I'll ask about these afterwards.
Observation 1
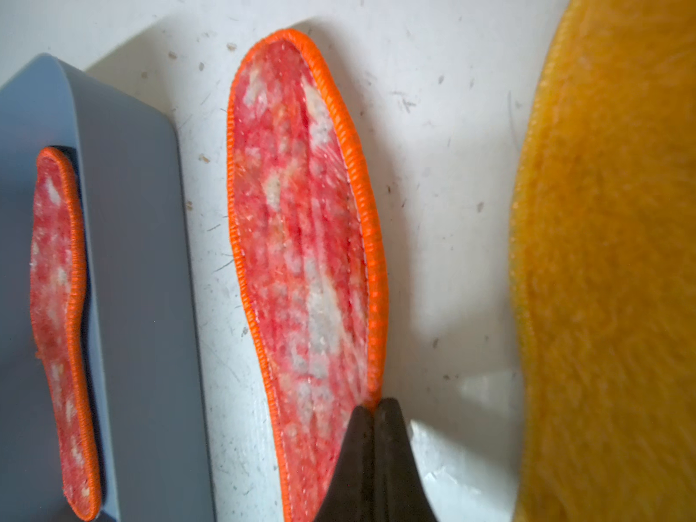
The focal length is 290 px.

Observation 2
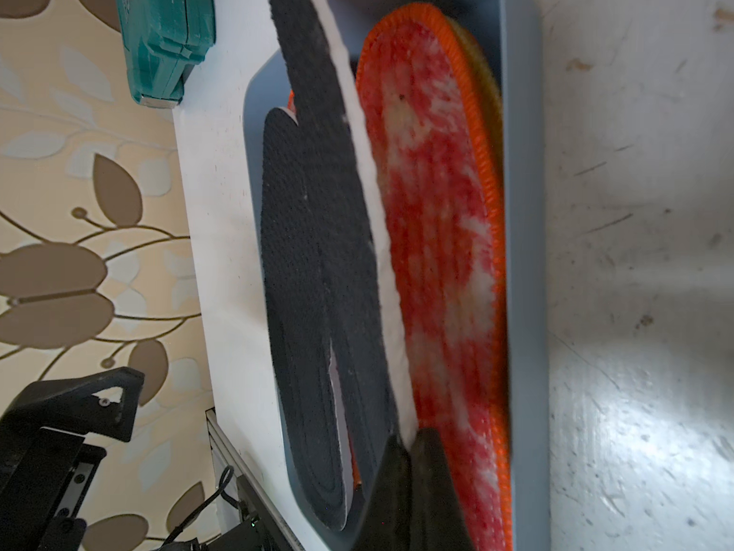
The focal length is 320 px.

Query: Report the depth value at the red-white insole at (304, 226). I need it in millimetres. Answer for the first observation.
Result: 107
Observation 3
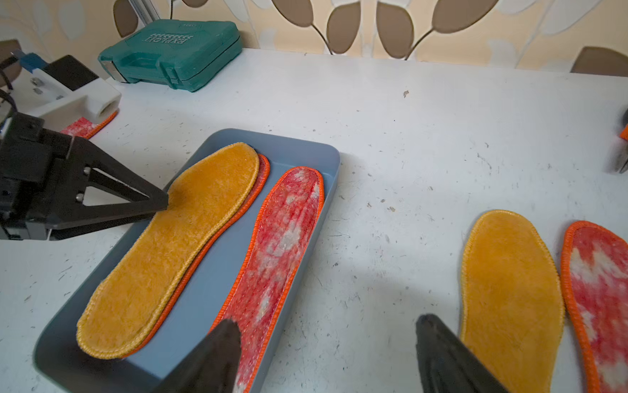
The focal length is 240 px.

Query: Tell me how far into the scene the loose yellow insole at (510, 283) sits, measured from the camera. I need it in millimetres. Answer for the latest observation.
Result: 206
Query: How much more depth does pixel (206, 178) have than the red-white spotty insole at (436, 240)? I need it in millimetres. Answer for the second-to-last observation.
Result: 341
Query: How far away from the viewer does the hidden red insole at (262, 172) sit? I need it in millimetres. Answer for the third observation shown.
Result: 320
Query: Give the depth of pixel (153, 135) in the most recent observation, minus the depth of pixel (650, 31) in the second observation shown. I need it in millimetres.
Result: 348
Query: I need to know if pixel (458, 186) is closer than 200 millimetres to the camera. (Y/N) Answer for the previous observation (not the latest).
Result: Y
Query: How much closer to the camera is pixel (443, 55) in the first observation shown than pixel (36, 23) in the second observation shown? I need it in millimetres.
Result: 436
